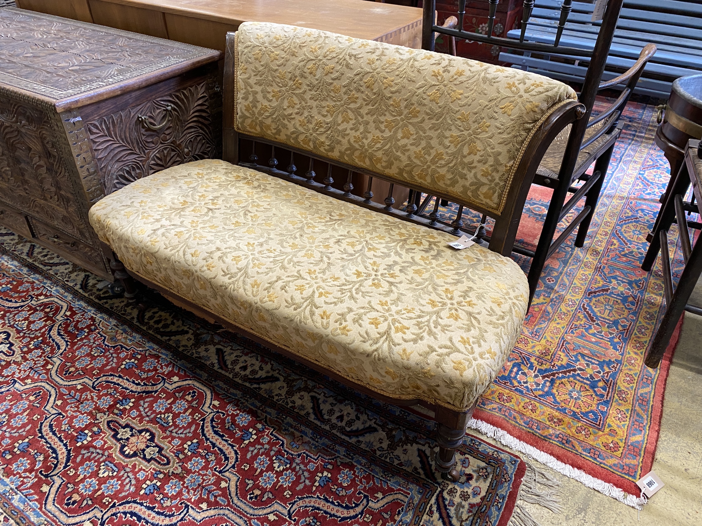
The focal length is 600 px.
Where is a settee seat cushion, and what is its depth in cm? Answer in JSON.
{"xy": [322, 279], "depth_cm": 144.0}
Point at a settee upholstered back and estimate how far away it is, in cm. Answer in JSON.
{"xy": [390, 109], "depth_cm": 160.5}
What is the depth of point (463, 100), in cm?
151.4
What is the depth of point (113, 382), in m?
1.695
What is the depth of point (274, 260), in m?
1.496
